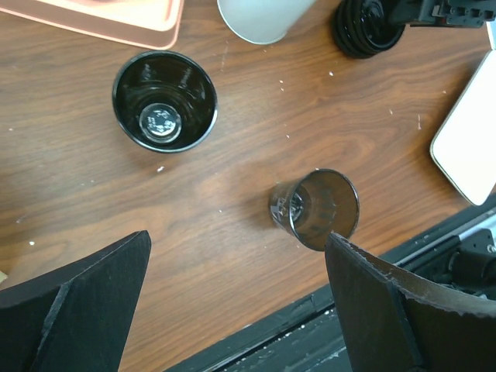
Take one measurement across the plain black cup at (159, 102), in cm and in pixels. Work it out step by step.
True span ≈ 8.7 cm
Edges: (112, 102), (217, 102)
Span in the image = 217 - 112 = 105 px
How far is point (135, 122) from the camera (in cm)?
32.2
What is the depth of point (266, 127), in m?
0.401
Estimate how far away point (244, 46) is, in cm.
39.0
